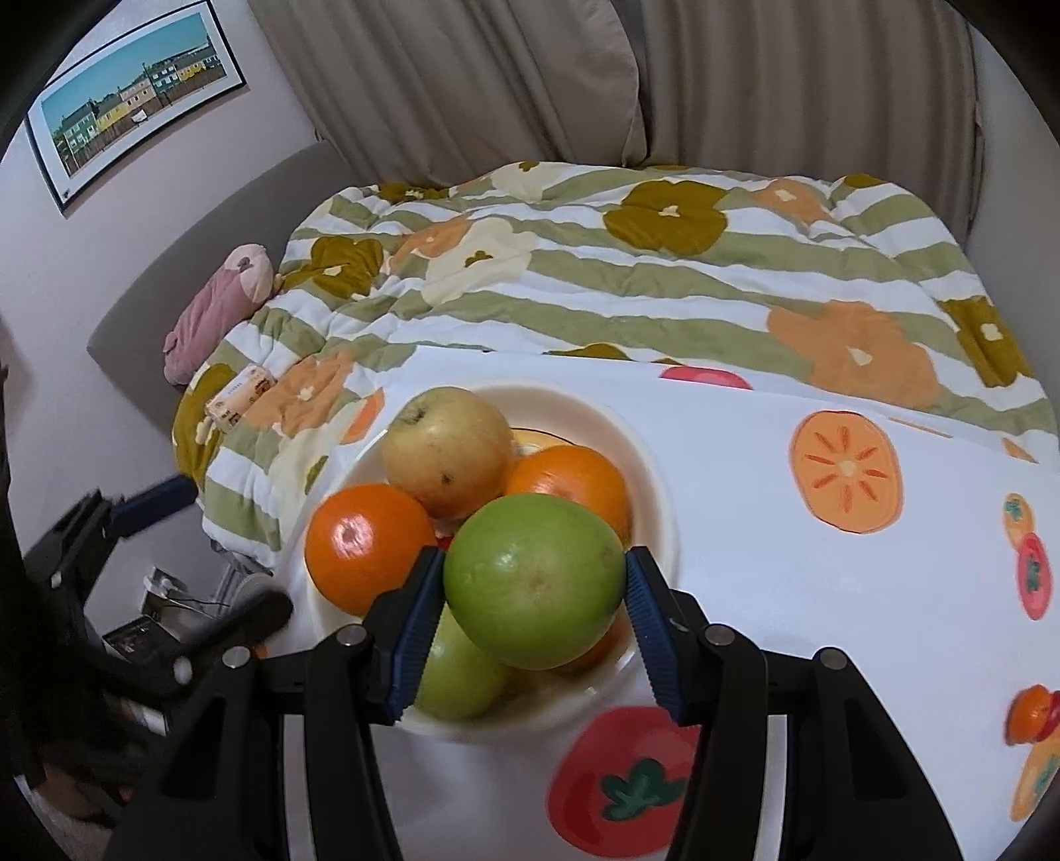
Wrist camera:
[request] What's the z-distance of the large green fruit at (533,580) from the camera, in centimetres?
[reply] ~9.4 centimetres
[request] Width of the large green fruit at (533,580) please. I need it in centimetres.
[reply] ~4.9 centimetres
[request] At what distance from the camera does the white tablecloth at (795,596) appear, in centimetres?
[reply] ~16.0 centimetres
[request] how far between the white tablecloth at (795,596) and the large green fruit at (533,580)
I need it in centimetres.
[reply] ~15.0 centimetres
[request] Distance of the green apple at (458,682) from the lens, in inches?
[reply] ~5.4 inches
